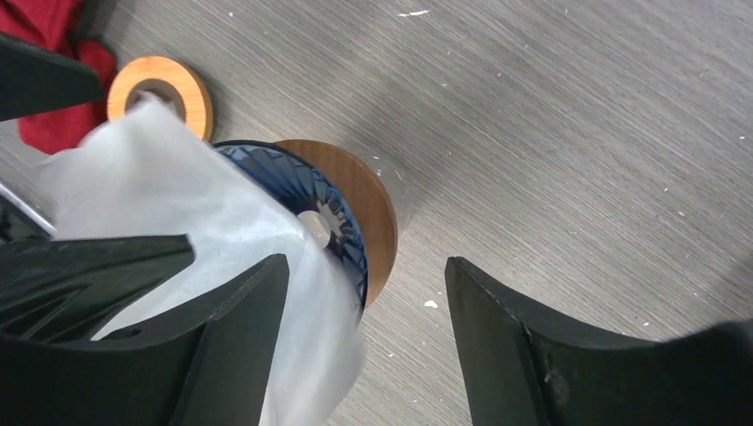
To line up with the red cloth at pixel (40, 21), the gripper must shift left.
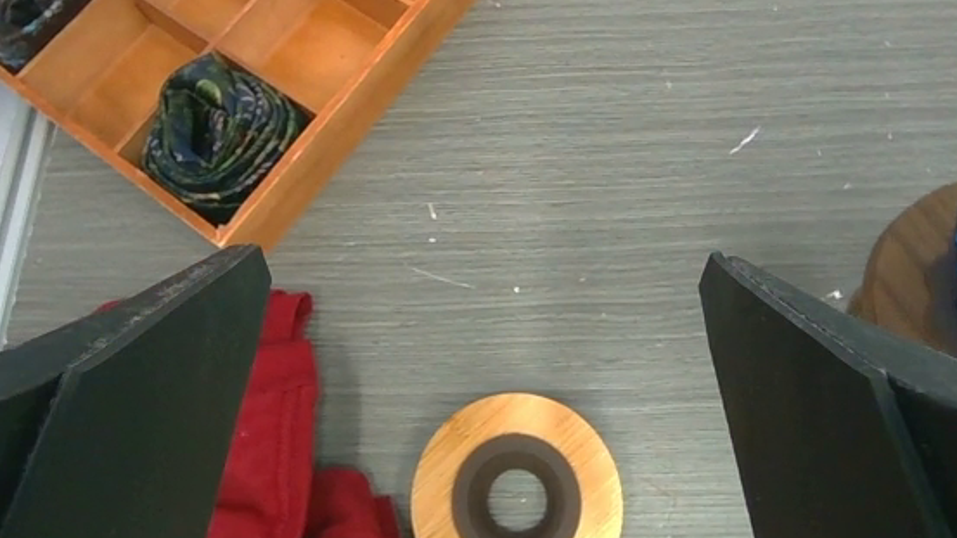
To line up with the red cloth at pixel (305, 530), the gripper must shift left.
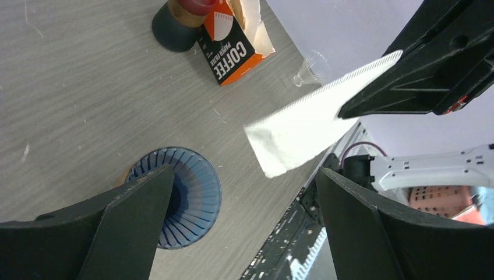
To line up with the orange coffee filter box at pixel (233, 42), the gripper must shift left.
